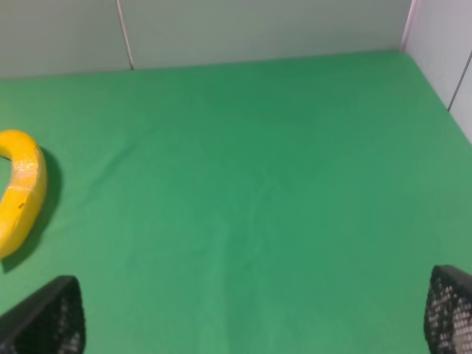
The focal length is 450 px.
What is the distance that the fingertips are from the banana @ (21, 192)?
a: 108.2 cm b: 23.9 cm c: 39.6 cm d: 65.4 cm
=> c
